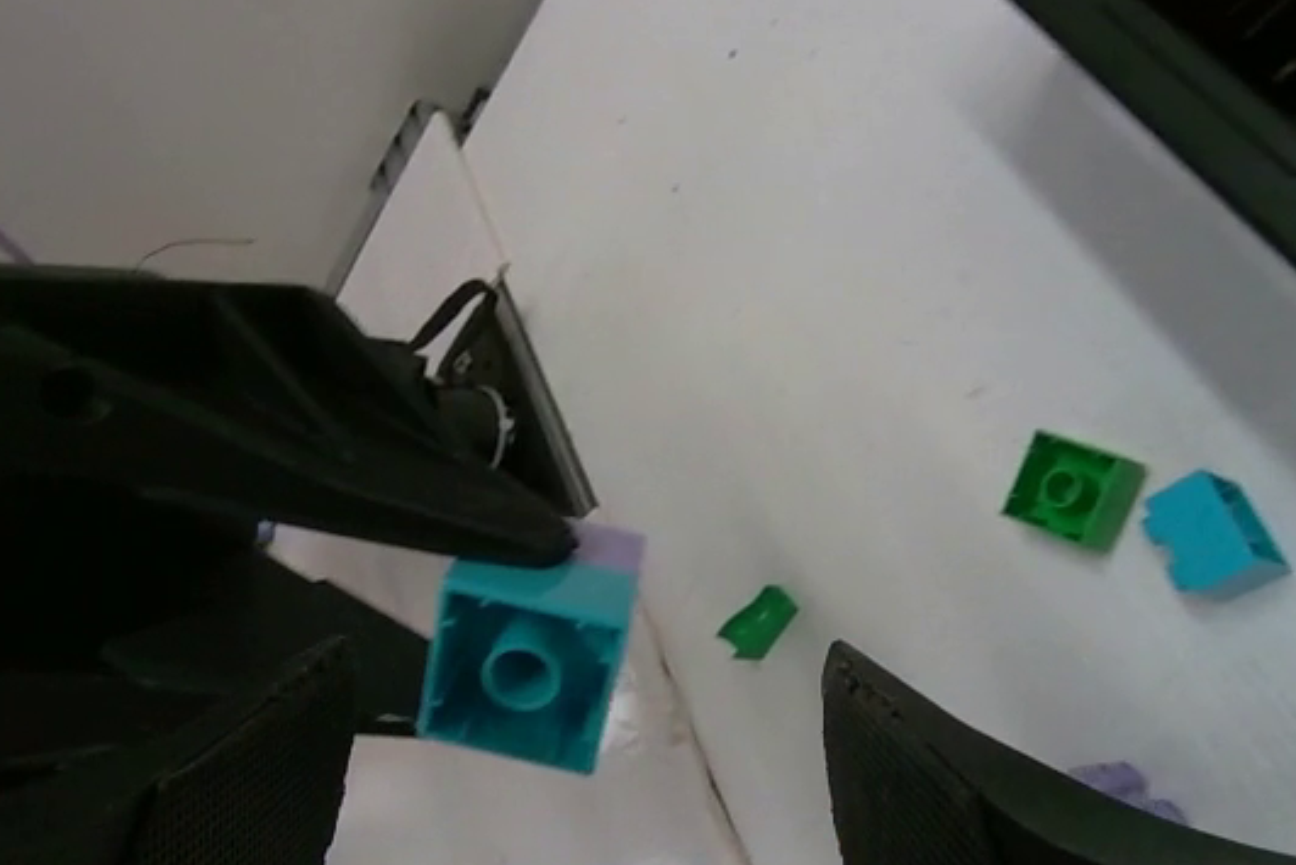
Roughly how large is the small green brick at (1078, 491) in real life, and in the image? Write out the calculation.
Actual size ≈ 3.6 cm
Edge pixels: (1022, 468), (1128, 512)
Size in pixels = √((1128 − 1022)² + (512 − 468)²) = 115 px
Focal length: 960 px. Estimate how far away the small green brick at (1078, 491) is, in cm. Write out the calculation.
Distance from the camera = focal length × actual size ÷ size in pixels = 960 × 3.6 ÷ 115 = 30.1 cm
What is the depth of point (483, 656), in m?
0.167
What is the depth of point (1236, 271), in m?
0.301
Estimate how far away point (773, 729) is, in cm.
42.7
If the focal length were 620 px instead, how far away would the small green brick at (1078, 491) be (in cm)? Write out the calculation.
Distance from the camera = focal length × actual size ÷ size in pixels = 620 × 3.6 ÷ 115 = 19.4 cm
